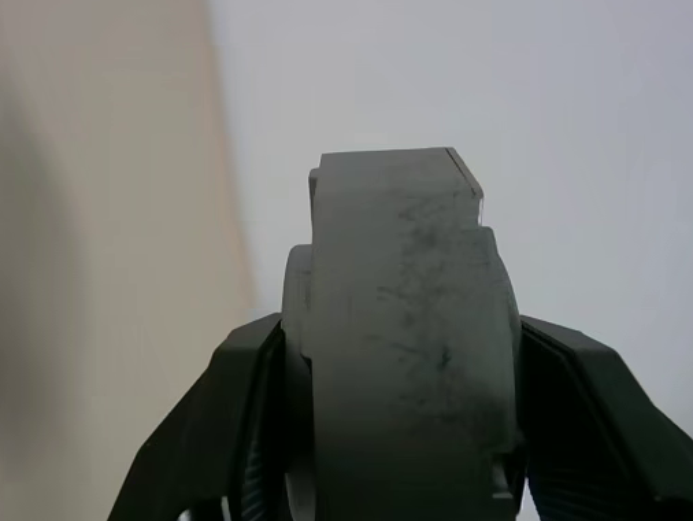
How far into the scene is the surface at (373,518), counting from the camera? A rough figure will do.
7 centimeters.

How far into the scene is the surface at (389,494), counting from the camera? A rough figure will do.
7 centimeters.

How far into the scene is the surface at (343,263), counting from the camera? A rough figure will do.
8 centimeters.

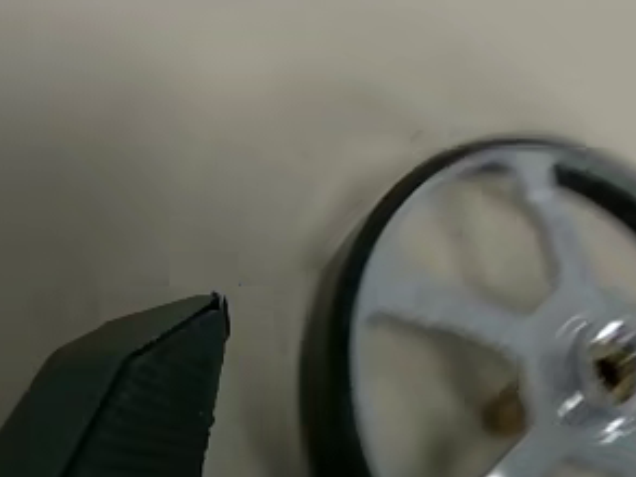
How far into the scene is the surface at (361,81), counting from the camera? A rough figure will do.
17 centimeters.

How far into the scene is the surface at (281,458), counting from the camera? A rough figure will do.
12 centimeters.

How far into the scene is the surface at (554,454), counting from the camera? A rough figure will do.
11 centimeters.

